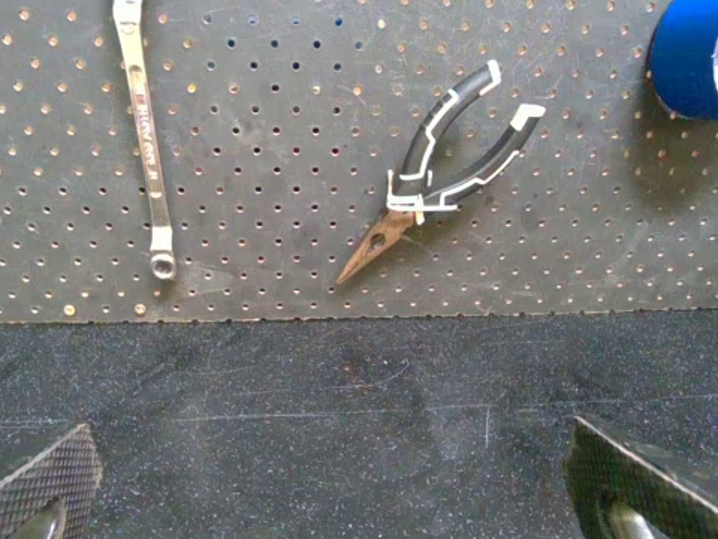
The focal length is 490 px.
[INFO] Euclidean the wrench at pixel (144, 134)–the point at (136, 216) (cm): 6.3
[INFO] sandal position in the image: not found
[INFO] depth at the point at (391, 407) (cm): 30.6
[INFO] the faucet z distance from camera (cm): not found
